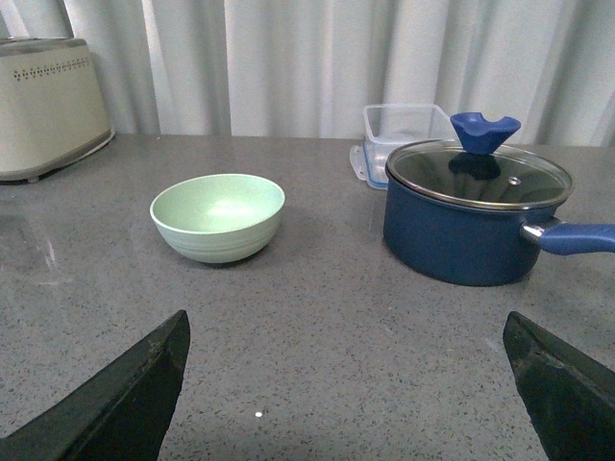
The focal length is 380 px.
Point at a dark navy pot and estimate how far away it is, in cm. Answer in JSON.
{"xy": [476, 216], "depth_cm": 31.8}
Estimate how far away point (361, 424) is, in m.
0.241
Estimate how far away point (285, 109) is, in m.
0.768
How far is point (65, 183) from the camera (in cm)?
57.2
